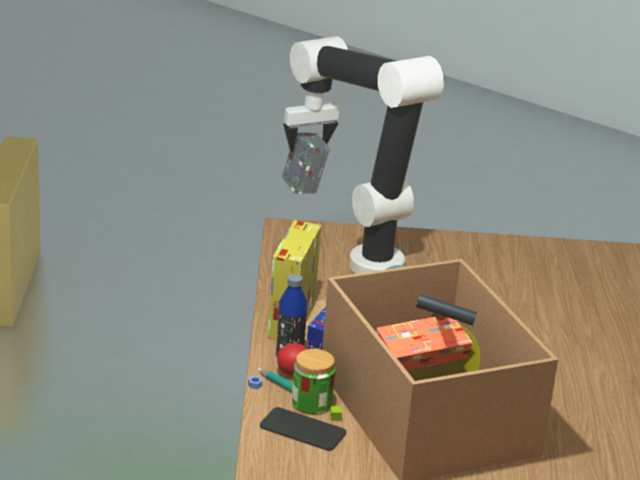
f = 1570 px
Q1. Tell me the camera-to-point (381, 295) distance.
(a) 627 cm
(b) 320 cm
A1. b

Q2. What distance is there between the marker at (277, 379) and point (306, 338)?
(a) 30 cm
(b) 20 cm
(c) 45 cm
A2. b

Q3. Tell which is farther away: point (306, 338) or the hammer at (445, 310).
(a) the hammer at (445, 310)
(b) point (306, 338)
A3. b

